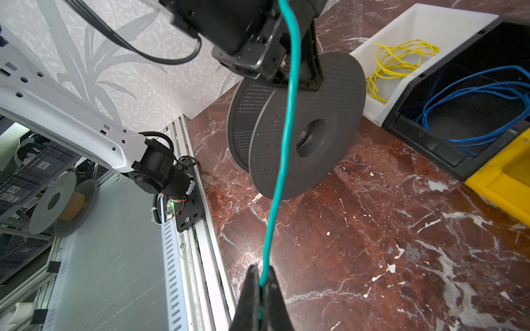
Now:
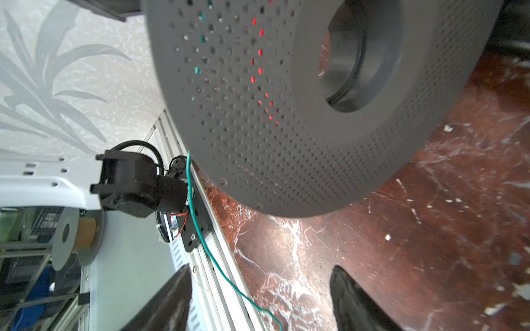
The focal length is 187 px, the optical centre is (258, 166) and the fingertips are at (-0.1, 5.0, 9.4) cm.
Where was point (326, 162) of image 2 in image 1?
[294, 176]
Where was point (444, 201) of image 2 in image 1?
[362, 215]
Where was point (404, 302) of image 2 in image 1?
[330, 273]
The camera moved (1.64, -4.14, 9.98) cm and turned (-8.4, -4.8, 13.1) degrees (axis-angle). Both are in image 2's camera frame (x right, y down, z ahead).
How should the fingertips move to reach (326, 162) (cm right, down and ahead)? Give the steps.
Same point in image 1: (294, 176)
Lens distortion: small, but non-square pixels can throw off triangulation
Depth by eye ≈ 11.3 cm
Right of the camera = (x − centre x) × depth / focal length = (326 − 258) × 11.3 / 187 = 4.1 cm
Down from the camera = (y − centre y) × depth / focal length = (162 − 166) × 11.3 / 187 = -0.2 cm
Offset = (right, down, depth) − fingertips = (4.1, -0.2, 11.3) − (-0.1, 5.0, 9.4) = (4.2, -5.2, 1.9) cm
Between the fingers? no
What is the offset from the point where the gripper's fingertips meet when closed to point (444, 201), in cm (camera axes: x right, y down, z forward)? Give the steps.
Same point in image 1: (362, 215)
Lens distortion: small
With the camera's turn undone = (362, 215) rotated by (8.4, 4.8, -13.1) degrees = (387, 161)
Shift in x = 387 − 444 = -57 px
Pixels from centre = 387 − 258 = 129 px
Depth = (focal length × move right − pixels from centre × move ahead) / shift = (187 × 1.64 − 129 × 9.98) / (-57) = (306.68 − 1287.42) / (-57) = -980.74 / (-57) = 17.2 cm
Right of the camera ≈ 17.2 cm
Down from the camera ≈ 3.0 cm
Offset = (right, down, depth) − fingertips = (17.2, 3.0, 17.2) − (-0.1, 5.0, 9.4) = (17.3, -2.0, 7.8) cm
Between the fingers? no
